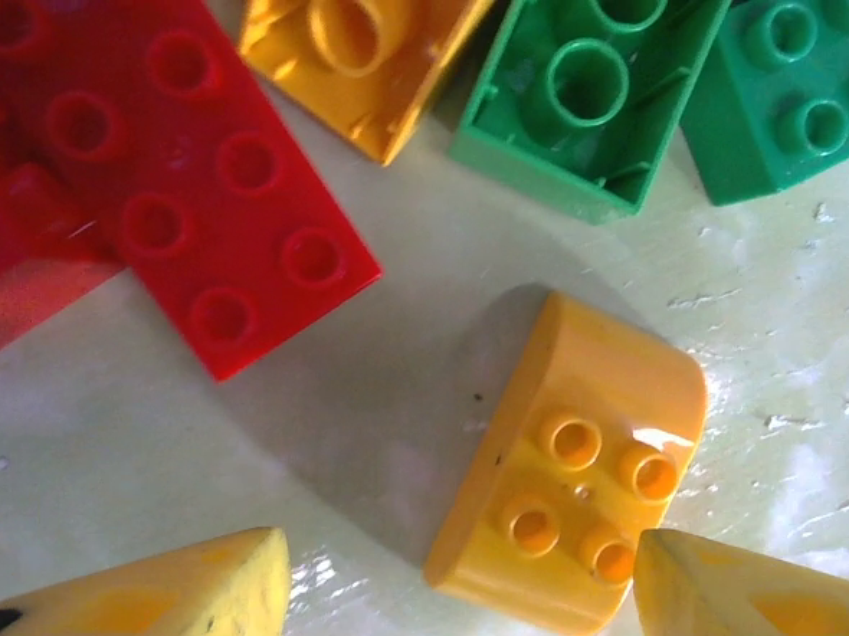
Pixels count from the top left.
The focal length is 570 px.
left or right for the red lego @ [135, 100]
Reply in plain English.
I'd say left.

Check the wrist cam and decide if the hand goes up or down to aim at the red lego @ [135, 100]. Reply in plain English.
Up from the camera's view.

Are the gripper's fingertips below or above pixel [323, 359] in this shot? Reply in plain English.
The gripper's fingertips appear below pixel [323, 359] in the shot.

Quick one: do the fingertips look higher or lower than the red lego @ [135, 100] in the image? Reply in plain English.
In the image, the fingertips appear lower than the red lego @ [135, 100].

